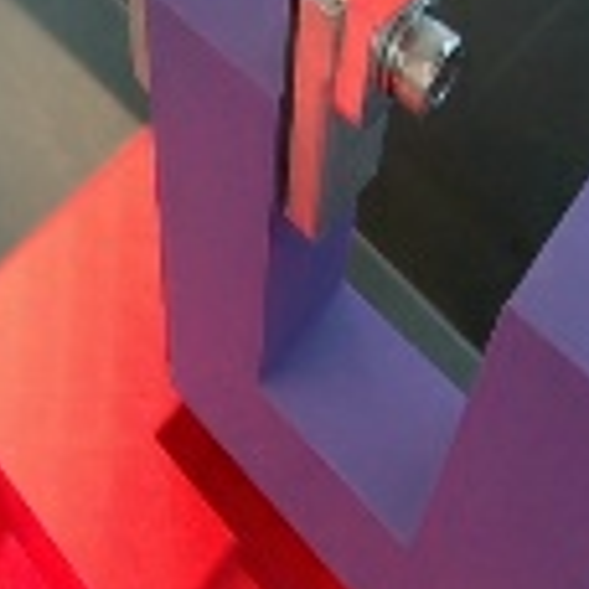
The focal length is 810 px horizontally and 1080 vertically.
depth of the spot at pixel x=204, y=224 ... 161mm
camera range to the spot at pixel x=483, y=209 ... 293mm
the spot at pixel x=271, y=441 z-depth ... 188mm
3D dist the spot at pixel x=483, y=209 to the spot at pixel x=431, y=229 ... 22mm
